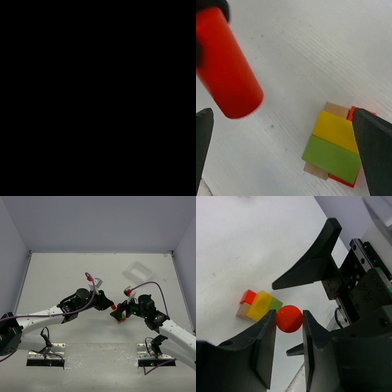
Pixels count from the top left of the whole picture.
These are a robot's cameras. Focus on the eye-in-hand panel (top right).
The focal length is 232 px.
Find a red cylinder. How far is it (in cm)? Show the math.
Location: (223, 68)
Edges: (198, 76), (242, 53)
Apparent span = sqrt((242 - 198)**2 + (76 - 53)**2) = 50 px
Actual span ~ 2.2 cm
Distance = focal length * actual span / apparent span = 232 * 2.2 / 50 = 10.2 cm
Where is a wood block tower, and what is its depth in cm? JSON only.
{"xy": [334, 150], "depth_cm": 20.4}
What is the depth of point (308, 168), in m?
0.230
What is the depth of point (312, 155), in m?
0.209
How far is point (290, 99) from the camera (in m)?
0.278
